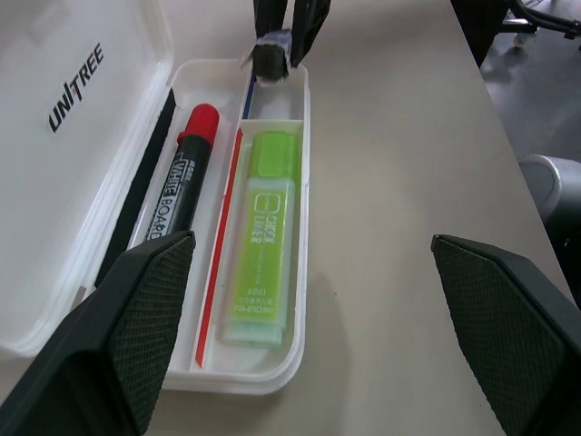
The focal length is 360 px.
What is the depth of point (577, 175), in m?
0.305
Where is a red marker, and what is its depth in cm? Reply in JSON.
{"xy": [180, 194], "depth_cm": 17.1}
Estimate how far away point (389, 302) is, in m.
0.148
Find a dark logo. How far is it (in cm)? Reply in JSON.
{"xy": [64, 106], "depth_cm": 13.9}
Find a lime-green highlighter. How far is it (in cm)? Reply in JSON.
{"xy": [255, 320], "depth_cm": 13.7}
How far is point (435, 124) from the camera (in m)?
0.214
